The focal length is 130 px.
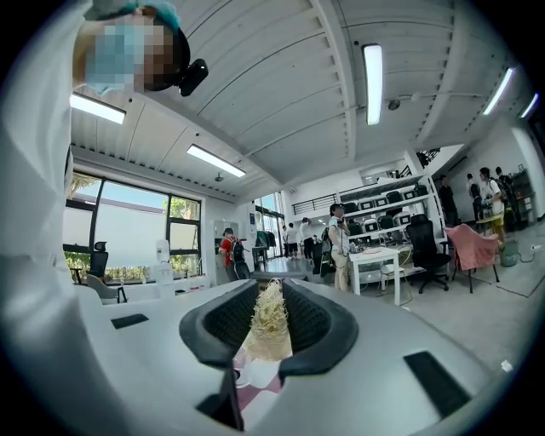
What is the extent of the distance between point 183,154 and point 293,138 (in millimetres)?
2145

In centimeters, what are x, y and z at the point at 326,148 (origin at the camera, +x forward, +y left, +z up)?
(248.9, -120.5, 145.9)

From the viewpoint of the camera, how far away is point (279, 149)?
2.445 metres

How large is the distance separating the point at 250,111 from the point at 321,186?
433.0cm

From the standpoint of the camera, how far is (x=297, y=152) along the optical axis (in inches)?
101.89

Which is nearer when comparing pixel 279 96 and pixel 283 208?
pixel 279 96

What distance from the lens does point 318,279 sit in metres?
2.714

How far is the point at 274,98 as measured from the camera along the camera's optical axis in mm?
1374

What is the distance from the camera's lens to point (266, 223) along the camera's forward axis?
5014 mm

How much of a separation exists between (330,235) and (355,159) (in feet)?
7.169

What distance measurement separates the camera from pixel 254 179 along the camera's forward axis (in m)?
3.491

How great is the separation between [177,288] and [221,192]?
2964 millimetres

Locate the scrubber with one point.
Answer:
(270, 319)

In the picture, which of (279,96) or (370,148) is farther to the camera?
(370,148)

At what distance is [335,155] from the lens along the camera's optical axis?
8.916 feet

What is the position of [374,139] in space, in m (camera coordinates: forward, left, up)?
(2.085, -2.219, 1.646)

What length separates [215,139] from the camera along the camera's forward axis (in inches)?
68.34

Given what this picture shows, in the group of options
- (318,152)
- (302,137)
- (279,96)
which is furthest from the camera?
(318,152)
